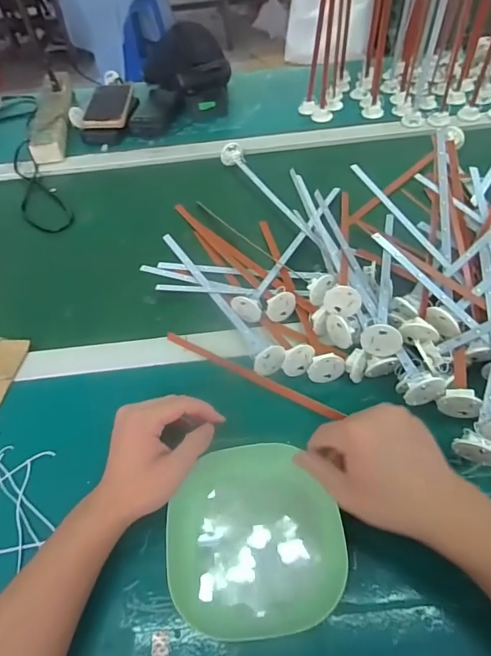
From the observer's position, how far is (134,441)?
354 millimetres

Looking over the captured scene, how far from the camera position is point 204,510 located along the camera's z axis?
0.390 metres

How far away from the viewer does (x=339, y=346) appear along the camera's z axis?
0.489 m

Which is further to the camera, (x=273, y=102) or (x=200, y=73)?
(x=273, y=102)

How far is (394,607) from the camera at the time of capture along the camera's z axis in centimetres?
34.4

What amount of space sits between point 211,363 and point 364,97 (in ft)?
2.212

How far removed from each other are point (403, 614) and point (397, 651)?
2.5 cm

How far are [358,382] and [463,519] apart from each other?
7.00 inches

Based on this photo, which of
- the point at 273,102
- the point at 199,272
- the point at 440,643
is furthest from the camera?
the point at 273,102

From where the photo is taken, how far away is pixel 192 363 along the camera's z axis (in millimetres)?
498

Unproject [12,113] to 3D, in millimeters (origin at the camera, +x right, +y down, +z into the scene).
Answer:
(-512, -471, 950)

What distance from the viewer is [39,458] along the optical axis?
0.436 meters

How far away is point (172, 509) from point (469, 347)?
32.2 centimetres

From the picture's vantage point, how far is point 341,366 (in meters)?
0.452

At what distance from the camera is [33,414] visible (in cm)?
46.8

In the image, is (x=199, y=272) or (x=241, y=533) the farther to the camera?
(x=199, y=272)

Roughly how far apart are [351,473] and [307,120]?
0.718 metres

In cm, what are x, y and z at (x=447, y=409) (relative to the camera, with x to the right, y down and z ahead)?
(18.7, 7.6, 40.0)

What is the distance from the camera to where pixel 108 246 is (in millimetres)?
646

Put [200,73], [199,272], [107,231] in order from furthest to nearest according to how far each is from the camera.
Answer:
1. [200,73]
2. [107,231]
3. [199,272]

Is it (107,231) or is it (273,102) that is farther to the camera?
(273,102)

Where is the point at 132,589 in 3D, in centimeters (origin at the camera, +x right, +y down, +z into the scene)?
(-9.5, 22.0, 36.4)

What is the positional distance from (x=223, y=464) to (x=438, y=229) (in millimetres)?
357
